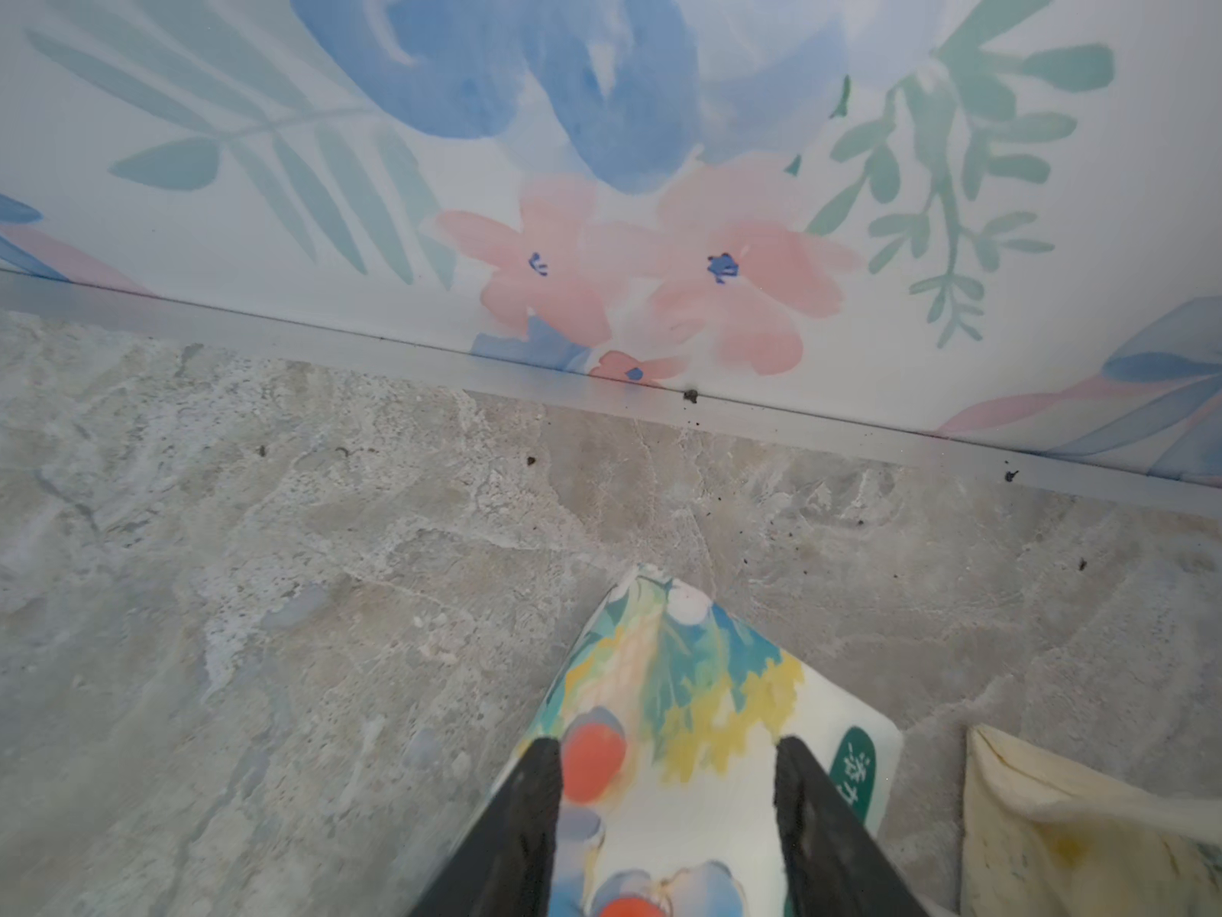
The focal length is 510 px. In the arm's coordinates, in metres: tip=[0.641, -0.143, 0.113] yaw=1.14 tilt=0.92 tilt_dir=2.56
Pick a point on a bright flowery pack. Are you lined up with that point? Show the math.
Bright flowery pack: pixel (686, 674)
Going straight down, the gripper lands at: (646, 750)
Error right in the picture: about 0.010 m
Error up in the picture: about 0.016 m
Picture right, in the arm's axes = (cos(yaw), sin(yaw)) = (cos(1.14), sin(1.14)) = (0.418, 0.909)
Picture up, in the arm's axes = (-sin(yaw), cos(yaw)) = (-0.909, 0.418)
Move = error right * picture right + error up * picture up = 0.010 * (0.418, 0.909) + 0.016 * (-0.909, 0.418) = (-0.010, 0.016) m
Target = tip + move = (0.641, -0.143) + (-0.010, 0.016) = (0.631, -0.127) m
Distance to move = sqrt((-0.010)^2 + 0.016^2) = 0.019 m
Lined up (within 0.02 m)? 0.019 < 0.02, so yes
